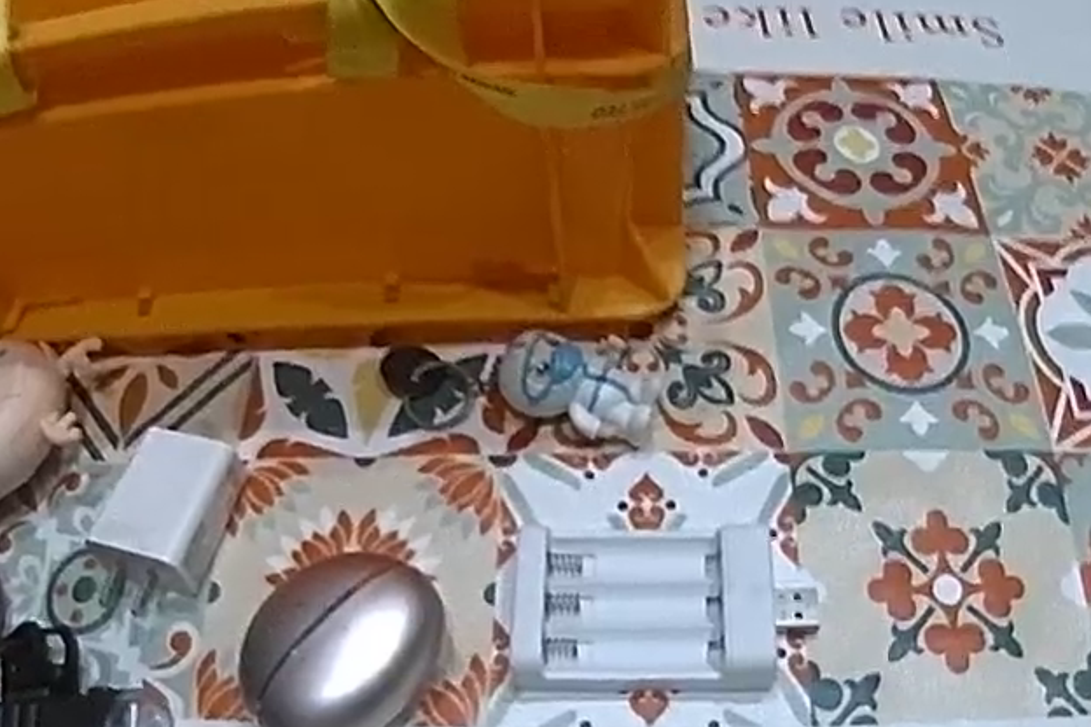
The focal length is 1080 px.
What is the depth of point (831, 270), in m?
0.378
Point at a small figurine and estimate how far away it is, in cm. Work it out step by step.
Pixel: (544, 373)
Endpoints: (495, 363), (652, 411)
Size in the image = √((652 - 495)² + (411 - 363)²) = 164 px
Real size ≈ 5.2 cm
Distance = focal length · real size / size in the image = 1080 · 5.2 / 164 = 34.2 cm
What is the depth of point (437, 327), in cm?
37.9
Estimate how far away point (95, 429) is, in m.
0.374
